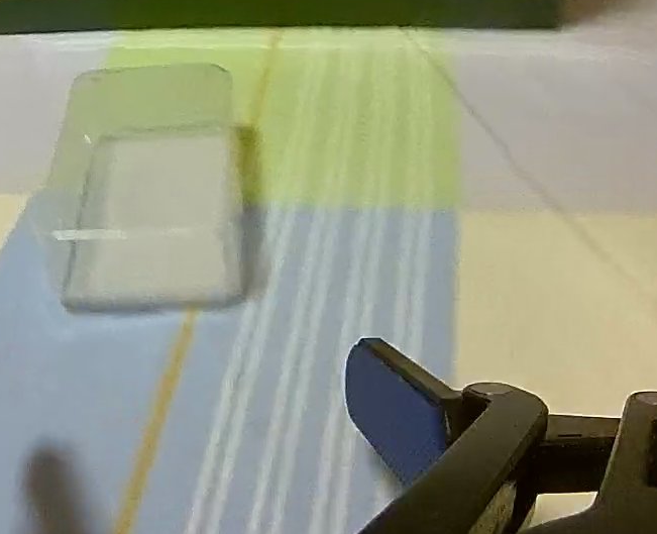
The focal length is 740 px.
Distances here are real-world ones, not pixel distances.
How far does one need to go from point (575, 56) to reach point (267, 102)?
0.443 feet

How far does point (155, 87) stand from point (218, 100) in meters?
0.028

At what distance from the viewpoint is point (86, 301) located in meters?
0.215

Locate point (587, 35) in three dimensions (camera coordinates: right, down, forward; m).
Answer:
(0.120, -0.098, 0.316)

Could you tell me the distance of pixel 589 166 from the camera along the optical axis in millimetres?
257

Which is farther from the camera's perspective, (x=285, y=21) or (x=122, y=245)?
(x=285, y=21)

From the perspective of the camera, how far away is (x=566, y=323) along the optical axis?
0.211 meters

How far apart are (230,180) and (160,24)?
0.354 feet

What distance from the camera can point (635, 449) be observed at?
3.33 inches

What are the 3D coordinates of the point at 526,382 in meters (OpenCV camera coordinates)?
(0.054, 0.031, 0.199)

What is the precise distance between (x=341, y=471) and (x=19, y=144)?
17.5 cm

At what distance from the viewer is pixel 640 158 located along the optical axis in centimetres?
26.0

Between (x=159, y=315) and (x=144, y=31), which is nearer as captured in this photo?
(x=159, y=315)

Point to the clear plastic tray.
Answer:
(155, 193)

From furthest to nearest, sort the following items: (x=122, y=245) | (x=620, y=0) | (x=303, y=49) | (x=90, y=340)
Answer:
1. (x=620, y=0)
2. (x=303, y=49)
3. (x=122, y=245)
4. (x=90, y=340)

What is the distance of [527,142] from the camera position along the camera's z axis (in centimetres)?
26.5

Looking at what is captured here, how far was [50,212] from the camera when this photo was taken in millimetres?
241

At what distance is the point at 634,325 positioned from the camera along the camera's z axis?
21.0 cm
